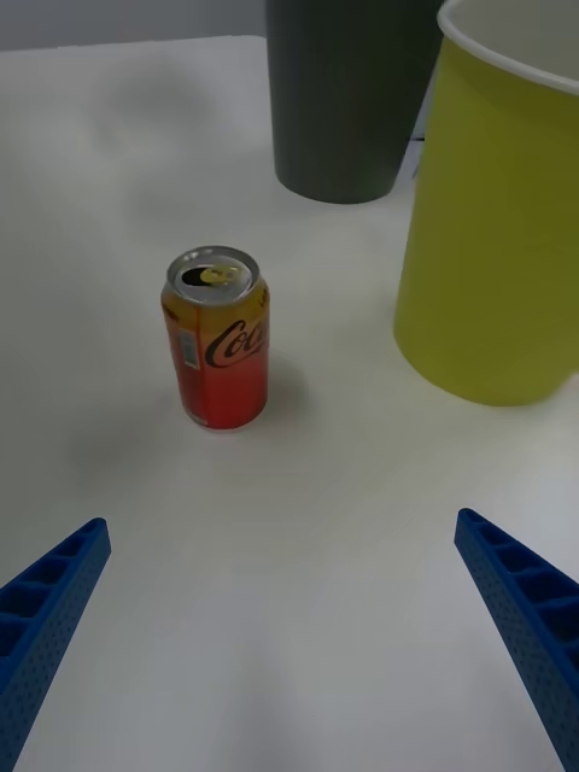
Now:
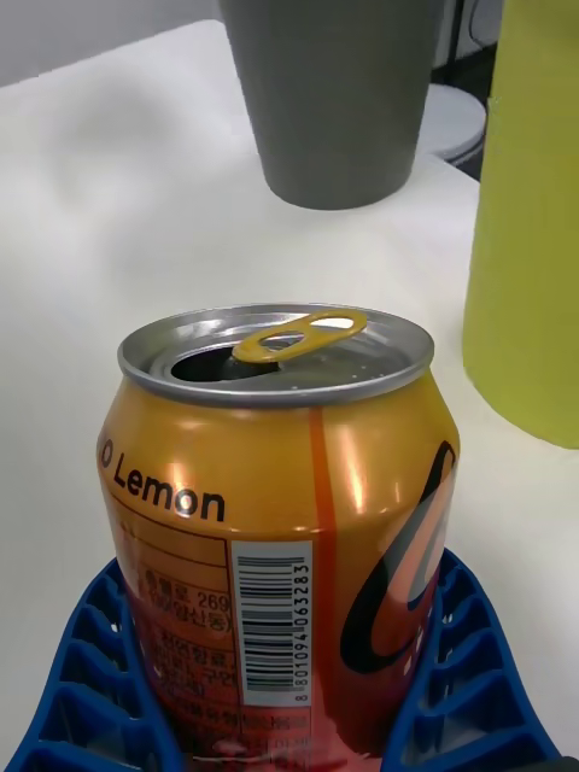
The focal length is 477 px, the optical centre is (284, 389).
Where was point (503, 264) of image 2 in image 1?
[421, 239]
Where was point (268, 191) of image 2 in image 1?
[275, 178]
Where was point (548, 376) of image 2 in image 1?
[441, 328]
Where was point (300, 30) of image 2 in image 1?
[321, 54]
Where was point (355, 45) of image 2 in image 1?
[359, 74]
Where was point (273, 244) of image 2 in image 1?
[269, 218]
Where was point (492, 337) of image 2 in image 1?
[411, 298]
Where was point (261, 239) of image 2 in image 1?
[260, 213]
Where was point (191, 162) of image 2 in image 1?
[216, 143]
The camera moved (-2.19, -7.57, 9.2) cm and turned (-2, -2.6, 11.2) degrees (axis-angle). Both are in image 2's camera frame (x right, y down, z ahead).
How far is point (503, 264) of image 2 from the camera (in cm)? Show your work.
Same point in image 1: (421, 239)
Lens distortion: small
Corrected for the turn = (421, 239) rotated by (2, 2.6, -11.2) degrees = (412, 192)
Disparity in x = 412 - 503 = -91 px
Pixels from centre = 412 - 284 = 128 px
Depth = (focal length * move right - pixels from centre * move ahead) / disparity = (477 * (-2.19) - 128 * 9.2) / (-91) = (-1044.63 - 1177.6) / (-91) = -2222.23 / (-91) = 24.4 cm
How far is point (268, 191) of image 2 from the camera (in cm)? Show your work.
Same point in image 1: (275, 178)
Lens distortion: small
Corrected for the turn = (275, 178) rotated by (2, 2.6, -11.2) degrees = (253, 162)
Disparity in y = 162 - 191 = -29 px
Pixels from centre = 162 - 389 = -227 px
Depth = (focal length * move down - pixels from centre * move ahead) / disparity = (477 * (-7.57) - (-227) * 9.2) / (-29) = (-3610.89 - (-2088.4)) / (-29) = -1522.49 / (-29) = 52.5 cm
